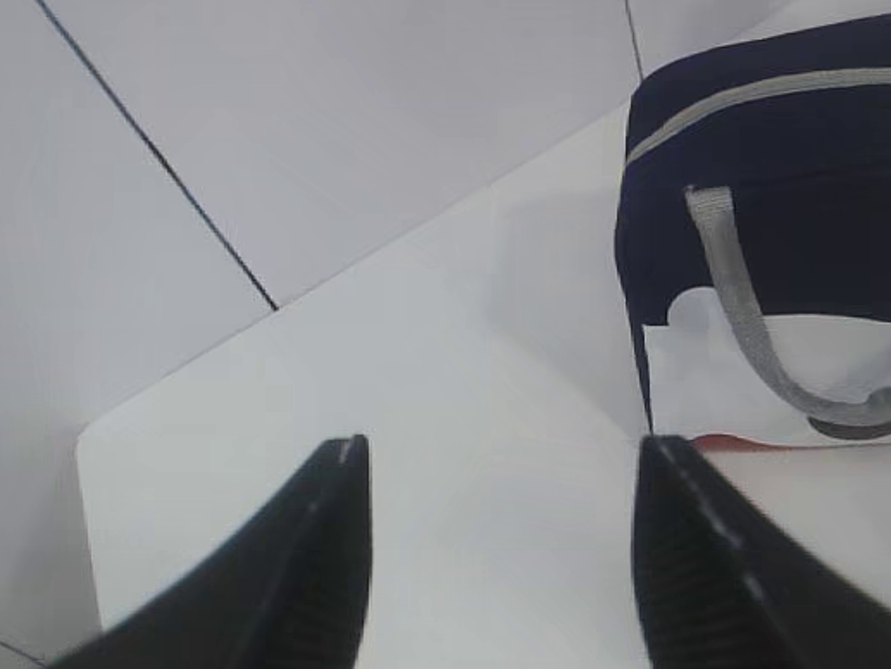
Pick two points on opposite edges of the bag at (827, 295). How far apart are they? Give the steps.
True size ≈ 23.1 cm
Endpoints: (827, 26), (827, 443)
Size in pixels = 443 - 26 = 417 px
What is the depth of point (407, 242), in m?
0.744
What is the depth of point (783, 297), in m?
0.418
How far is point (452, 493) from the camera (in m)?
0.570
